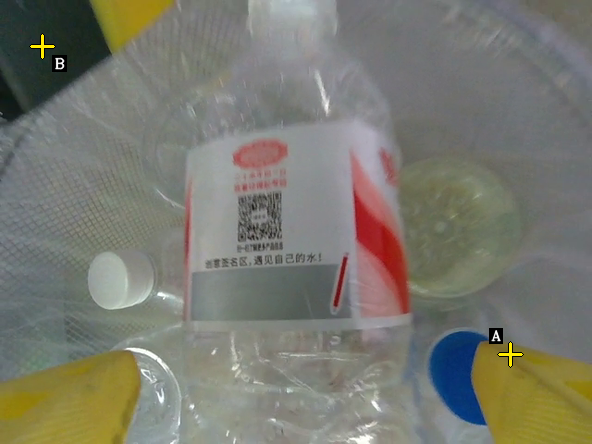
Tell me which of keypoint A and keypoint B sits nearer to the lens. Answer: keypoint A
